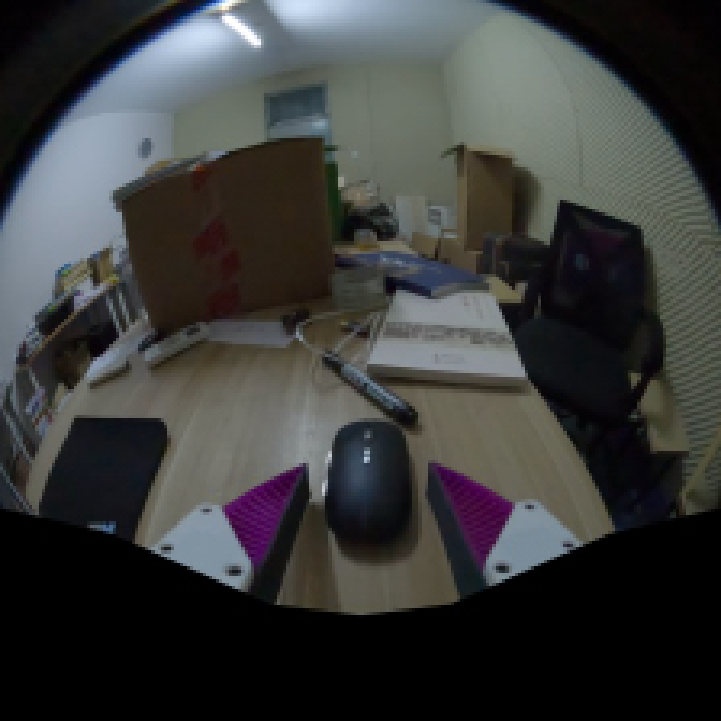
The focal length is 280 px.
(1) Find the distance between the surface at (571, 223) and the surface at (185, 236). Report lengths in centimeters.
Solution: approximately 130.7 centimeters
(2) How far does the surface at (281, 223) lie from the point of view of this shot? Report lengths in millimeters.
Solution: approximately 424 millimeters
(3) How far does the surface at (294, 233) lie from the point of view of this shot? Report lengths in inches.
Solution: approximately 17.3 inches
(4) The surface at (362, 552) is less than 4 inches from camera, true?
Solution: no
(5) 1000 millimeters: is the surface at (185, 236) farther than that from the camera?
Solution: no
